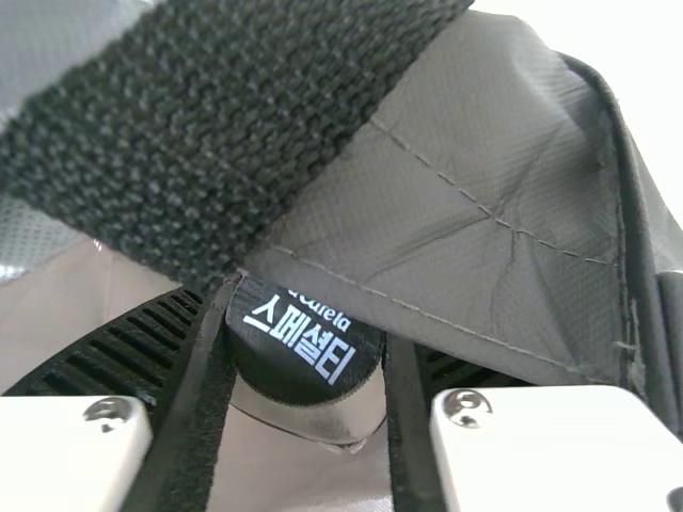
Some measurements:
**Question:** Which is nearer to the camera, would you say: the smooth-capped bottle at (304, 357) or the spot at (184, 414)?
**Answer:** The spot at (184, 414).

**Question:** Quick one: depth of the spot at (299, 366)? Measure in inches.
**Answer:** The camera is 3.7 in from the spot at (299, 366).

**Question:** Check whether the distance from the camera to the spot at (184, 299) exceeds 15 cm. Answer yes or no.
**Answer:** No

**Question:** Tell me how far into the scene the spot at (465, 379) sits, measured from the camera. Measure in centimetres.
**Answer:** About 7.8 cm.

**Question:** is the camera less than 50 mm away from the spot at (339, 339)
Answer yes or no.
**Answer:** No

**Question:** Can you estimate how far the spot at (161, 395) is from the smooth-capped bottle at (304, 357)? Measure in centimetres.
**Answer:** Straight line: 3.1 cm.

